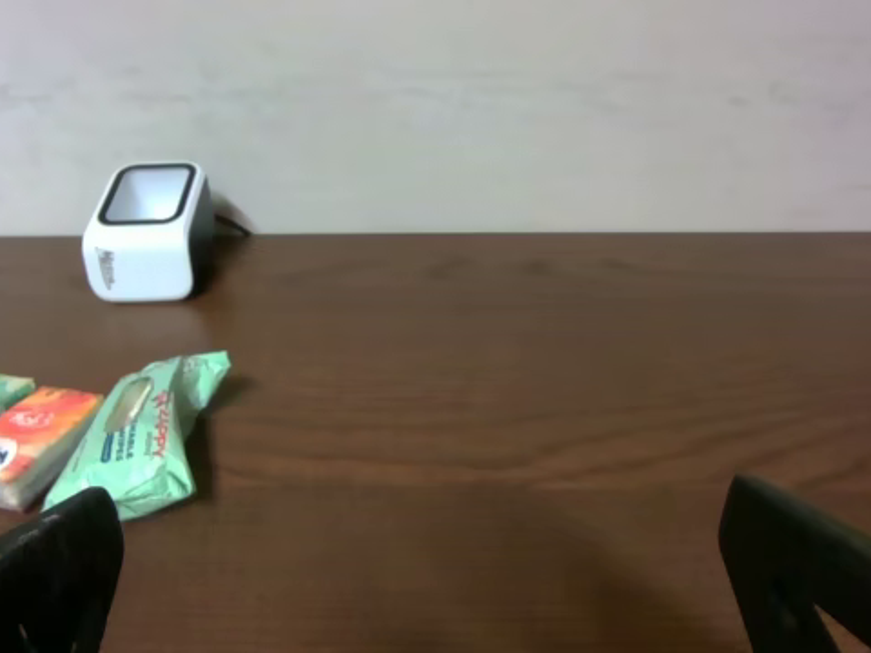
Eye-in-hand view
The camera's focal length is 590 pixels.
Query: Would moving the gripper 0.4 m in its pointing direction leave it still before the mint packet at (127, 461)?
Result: no
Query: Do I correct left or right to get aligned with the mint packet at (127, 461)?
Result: left
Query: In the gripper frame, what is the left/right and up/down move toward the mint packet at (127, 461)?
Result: left 0.142 m; down 0.113 m
